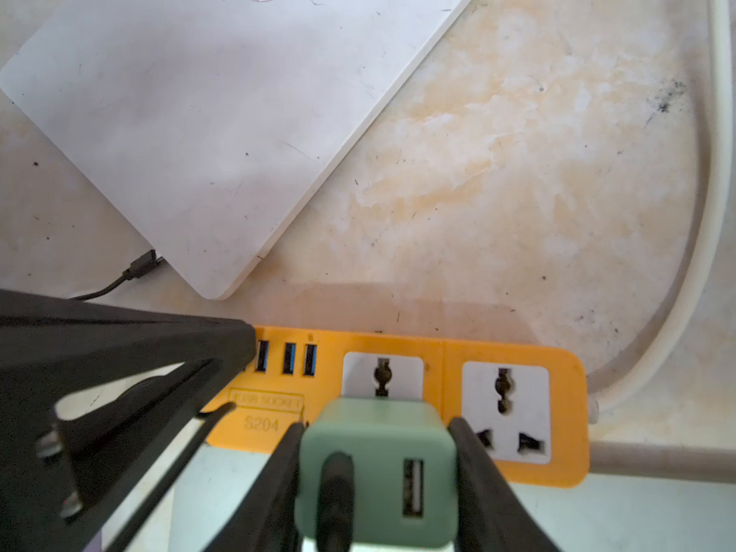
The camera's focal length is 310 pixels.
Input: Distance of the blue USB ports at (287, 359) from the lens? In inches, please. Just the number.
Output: 5.4
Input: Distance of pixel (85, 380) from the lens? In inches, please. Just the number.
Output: 3.2
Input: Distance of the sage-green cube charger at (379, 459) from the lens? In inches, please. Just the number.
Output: 3.1
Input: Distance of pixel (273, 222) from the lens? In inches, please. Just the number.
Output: 6.5
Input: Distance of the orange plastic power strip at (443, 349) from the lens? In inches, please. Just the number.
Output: 5.1
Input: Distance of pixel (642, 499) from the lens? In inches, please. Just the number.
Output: 5.0
